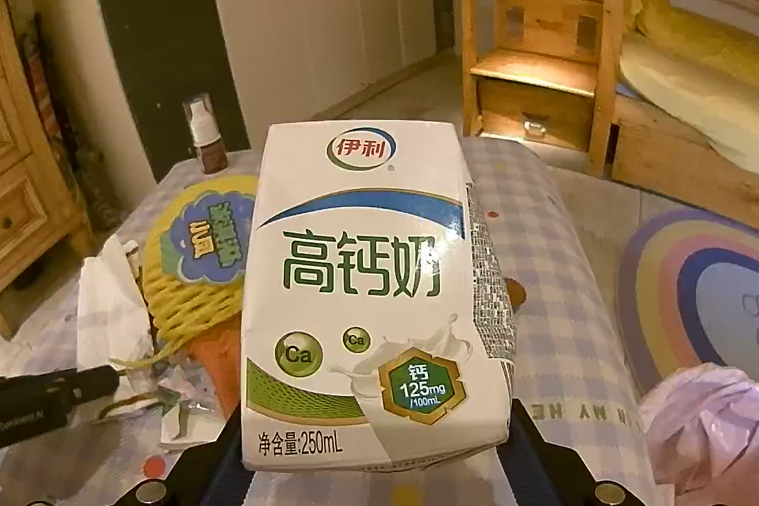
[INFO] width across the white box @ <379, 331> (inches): 3
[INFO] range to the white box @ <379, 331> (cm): 10
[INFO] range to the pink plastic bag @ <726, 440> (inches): 15
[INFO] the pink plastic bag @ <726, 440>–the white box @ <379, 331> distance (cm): 53
